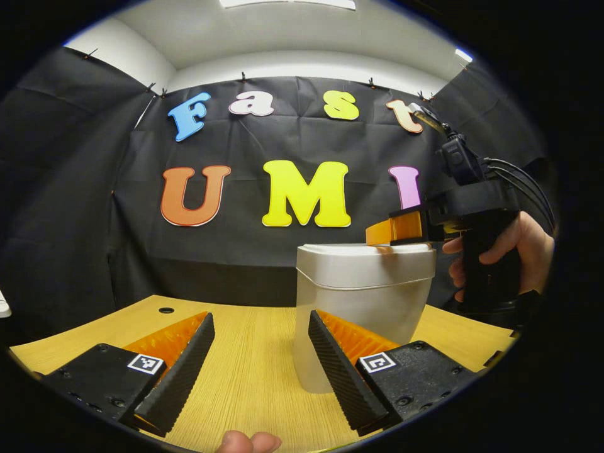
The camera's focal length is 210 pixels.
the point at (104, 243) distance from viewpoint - 0.482 m.
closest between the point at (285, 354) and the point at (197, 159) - The point at (285, 354).
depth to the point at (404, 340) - 0.218 m.
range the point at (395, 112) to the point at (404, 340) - 1.110 m.
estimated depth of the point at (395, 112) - 0.824 m.
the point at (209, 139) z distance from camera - 0.711 m.
